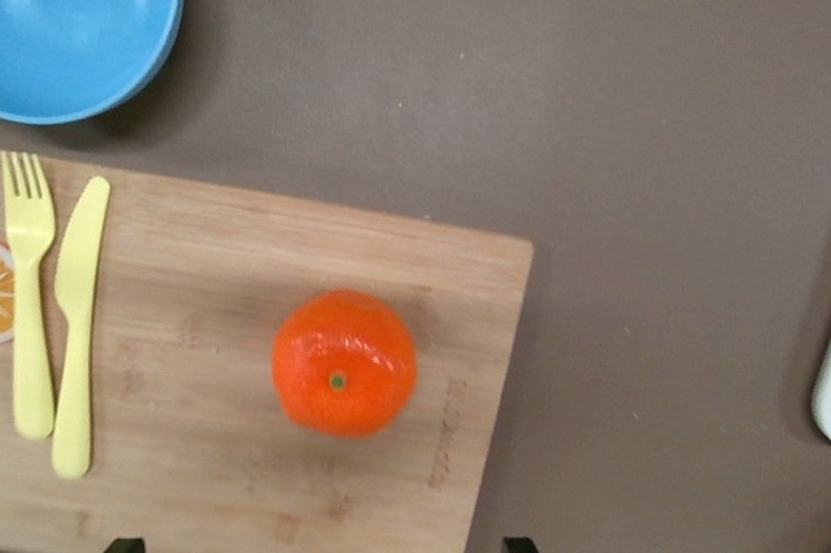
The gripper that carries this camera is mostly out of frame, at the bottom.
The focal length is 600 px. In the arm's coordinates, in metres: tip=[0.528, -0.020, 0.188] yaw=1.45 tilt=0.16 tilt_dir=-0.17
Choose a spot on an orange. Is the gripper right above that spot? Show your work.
Orange: pixel (343, 349)
Where the gripper would land: (343, 391)
Gap right in the image ≈ 0.001 m
Gap up in the image ≈ 0.019 m
Image right, in the arm's axes = (cos(yaw), sin(yaw)) = (cos(1.45), sin(1.45)) = (0.121, 0.993)
Image up, in the arm's axes = (-sin(yaw), cos(yaw)) = (-0.993, 0.121)
Move = gap right × image right + gap up × image up = 0.001 × (0.121, 0.993) + 0.019 × (-0.993, 0.121) = (-0.019, 0.003) m
Target = tip + move = (0.528, -0.020) + (-0.019, 0.003) = (0.509, -0.017) m
Length of the move = √((-0.019)² + 0.003²) = 0.019 m
Lined up (within 0.02 m)? 0.019 < 0.02, so yes
